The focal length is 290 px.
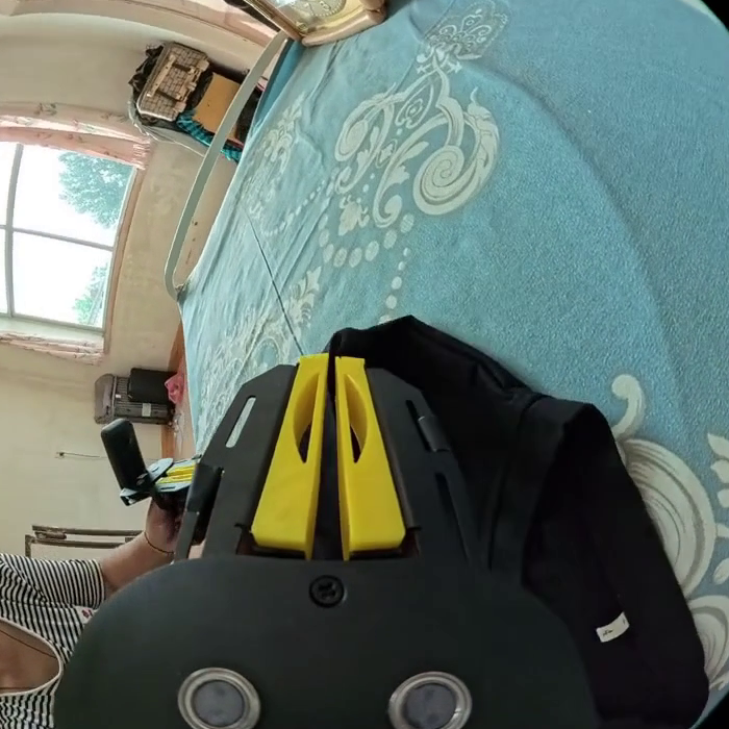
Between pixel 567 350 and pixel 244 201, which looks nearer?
pixel 567 350

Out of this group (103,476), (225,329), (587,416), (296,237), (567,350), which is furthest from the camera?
(103,476)

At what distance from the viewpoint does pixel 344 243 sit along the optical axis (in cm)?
28.9

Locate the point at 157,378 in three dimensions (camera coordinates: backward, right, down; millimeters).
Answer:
(-3423, -2865, 192)

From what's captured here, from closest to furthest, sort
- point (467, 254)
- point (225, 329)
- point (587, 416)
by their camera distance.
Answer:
point (587, 416), point (467, 254), point (225, 329)

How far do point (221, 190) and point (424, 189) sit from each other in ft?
10.017

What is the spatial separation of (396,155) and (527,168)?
13.8 cm

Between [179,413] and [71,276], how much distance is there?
226.8 cm

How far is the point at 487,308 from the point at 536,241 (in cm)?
5.2

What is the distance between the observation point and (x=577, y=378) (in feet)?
0.431

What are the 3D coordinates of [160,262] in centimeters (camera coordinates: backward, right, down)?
(-268.4, -227.4, -117.7)

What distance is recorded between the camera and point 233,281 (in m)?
0.525

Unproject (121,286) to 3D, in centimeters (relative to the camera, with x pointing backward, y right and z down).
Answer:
(-262.9, -285.1, -94.9)

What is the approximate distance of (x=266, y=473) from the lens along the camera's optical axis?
70 millimetres

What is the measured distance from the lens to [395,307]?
0.756 feet

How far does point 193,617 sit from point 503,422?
0.488ft

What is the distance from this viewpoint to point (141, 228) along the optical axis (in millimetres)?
2324

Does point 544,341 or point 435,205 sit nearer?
point 544,341

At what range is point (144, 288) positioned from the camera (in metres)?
2.806

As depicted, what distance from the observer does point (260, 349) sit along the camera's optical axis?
394 millimetres

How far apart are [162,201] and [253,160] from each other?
8.820 ft

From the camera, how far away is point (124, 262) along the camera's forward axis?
8.143 feet

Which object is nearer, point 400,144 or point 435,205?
point 435,205
